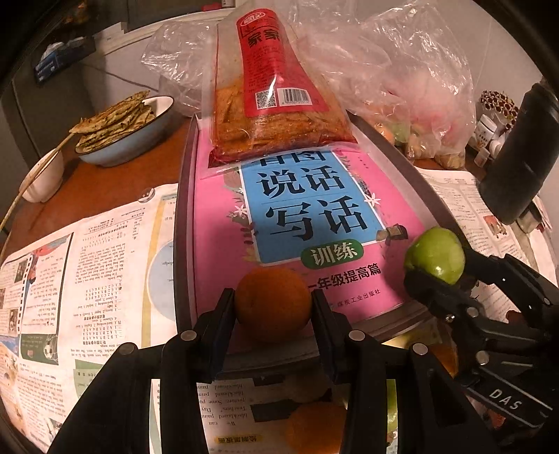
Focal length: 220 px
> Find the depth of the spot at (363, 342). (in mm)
71 millimeters
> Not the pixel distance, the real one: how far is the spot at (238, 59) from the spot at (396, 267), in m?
0.280 meters
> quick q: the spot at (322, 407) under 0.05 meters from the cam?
no
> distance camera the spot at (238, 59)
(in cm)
18.9 centimeters
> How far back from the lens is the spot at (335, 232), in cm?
17.1 centimeters
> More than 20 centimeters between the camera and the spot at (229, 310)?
no
